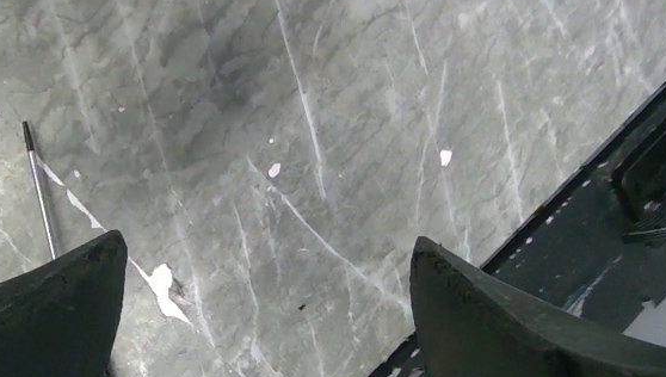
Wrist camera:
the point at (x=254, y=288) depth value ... 27.4 centimeters
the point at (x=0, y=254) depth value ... 22.1 centimeters
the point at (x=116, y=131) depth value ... 23.5 centimeters
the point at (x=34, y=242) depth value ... 22.6 centimeters
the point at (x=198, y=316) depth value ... 26.2 centimeters
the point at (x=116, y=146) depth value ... 23.6 centimeters
